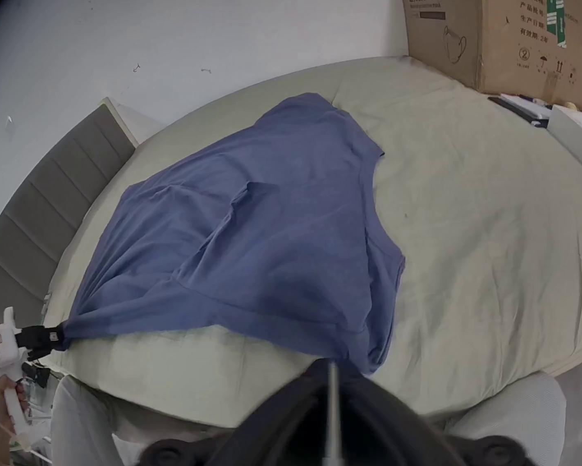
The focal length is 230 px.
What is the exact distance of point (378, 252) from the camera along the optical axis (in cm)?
19.8

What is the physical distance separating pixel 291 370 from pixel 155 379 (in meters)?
0.168

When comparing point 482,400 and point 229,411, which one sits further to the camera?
point 229,411

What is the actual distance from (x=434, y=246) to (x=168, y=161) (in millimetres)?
680

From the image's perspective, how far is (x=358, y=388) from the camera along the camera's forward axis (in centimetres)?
6.8

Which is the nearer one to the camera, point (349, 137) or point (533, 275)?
point (533, 275)

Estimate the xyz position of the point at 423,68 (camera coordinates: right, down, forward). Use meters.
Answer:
(0.422, -0.598, 0.599)

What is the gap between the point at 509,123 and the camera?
29.1cm

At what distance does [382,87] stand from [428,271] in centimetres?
53.1

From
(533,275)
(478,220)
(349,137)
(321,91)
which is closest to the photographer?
(533,275)

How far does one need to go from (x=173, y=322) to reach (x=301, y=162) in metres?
0.268

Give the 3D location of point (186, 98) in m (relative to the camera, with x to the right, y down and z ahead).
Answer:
(-0.555, -0.693, 1.019)

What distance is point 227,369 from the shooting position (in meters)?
0.185

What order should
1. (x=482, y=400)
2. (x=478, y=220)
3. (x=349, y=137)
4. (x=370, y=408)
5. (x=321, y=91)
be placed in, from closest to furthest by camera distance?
(x=370, y=408) → (x=482, y=400) → (x=478, y=220) → (x=349, y=137) → (x=321, y=91)

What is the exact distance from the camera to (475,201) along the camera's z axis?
0.210 m

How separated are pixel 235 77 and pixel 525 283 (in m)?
1.238

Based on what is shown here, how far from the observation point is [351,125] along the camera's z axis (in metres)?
0.368

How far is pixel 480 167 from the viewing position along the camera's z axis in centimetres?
23.9

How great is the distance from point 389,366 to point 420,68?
0.887 metres

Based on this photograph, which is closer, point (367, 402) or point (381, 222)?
point (367, 402)

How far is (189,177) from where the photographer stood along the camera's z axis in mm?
443

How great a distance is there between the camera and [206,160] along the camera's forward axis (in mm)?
464

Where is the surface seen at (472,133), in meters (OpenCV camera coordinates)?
(0.293, -0.182, 0.292)
